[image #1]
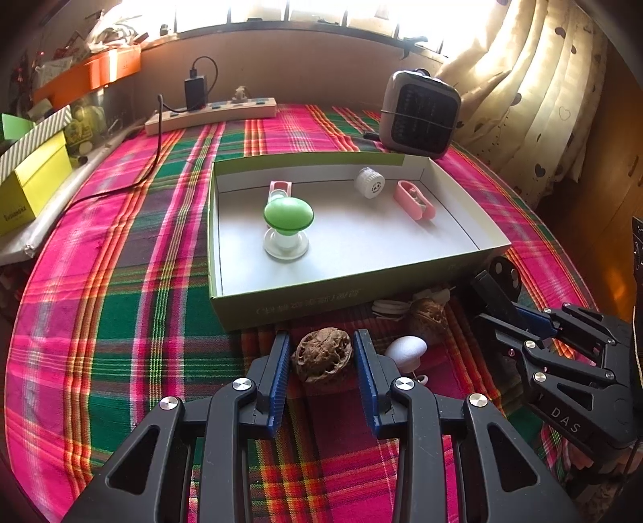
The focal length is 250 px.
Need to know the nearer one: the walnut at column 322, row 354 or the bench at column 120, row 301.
The nearer one is the walnut.
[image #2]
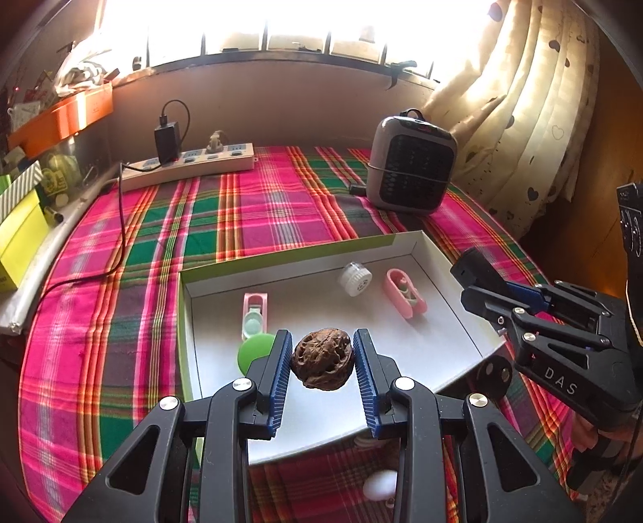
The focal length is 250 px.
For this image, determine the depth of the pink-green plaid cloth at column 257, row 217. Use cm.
Looks like 28.5 centimetres.
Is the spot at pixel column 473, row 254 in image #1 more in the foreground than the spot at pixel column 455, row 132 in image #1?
Yes
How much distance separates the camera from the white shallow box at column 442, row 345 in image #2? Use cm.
19.5 centimetres or so.
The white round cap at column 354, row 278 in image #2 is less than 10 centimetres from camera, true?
No
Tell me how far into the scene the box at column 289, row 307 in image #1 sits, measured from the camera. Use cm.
It's roughly 13.1 centimetres from the lens.
